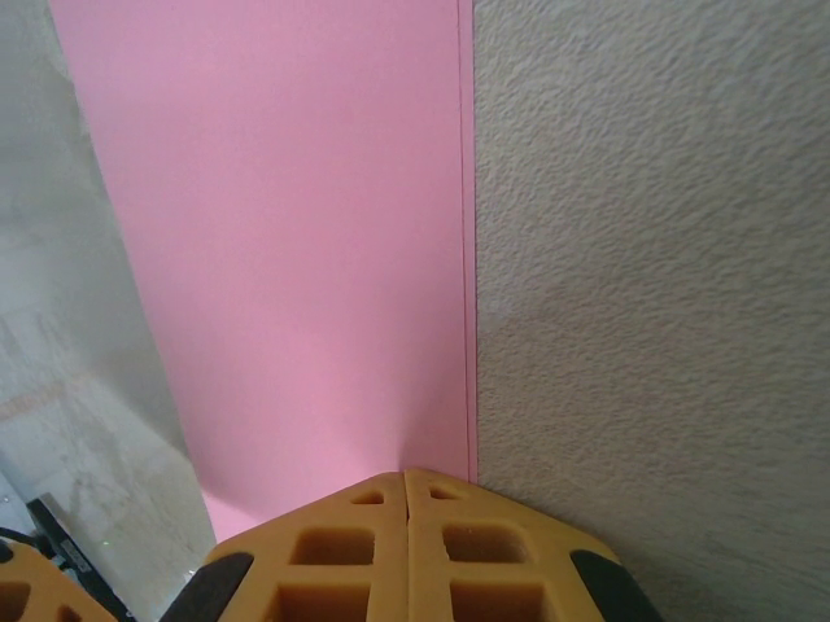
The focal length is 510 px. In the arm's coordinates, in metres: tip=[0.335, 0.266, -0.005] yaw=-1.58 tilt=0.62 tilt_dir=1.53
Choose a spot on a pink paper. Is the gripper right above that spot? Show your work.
Pink paper: at (283, 141)
Going straight down, the gripper lands at: (415, 492)
Offset right in the picture ~ -0.024 m
Offset up in the picture ~ 0.061 m
Picture right, in the arm's axes = (cos(yaw), sin(yaw)) = (cos(-1.58), sin(-1.58)) = (-0.009, -1.000)
Picture up, in the arm's axes = (-sin(yaw), cos(yaw)) = (1.000, -0.009)
Move = offset right * picture right + offset up * picture up = -0.024 * (-0.009, -1.000) + 0.061 * (1.000, -0.009) = (0.061, 0.023) m
Target = tip + move = (0.335, 0.266) + (0.061, 0.023) = (0.396, 0.289) m
Distance to move = sqrt(0.061**2 + 0.023**2) = 0.065 m
Lined up (within 0.02 m)? 0.065 >= 0.02, so no
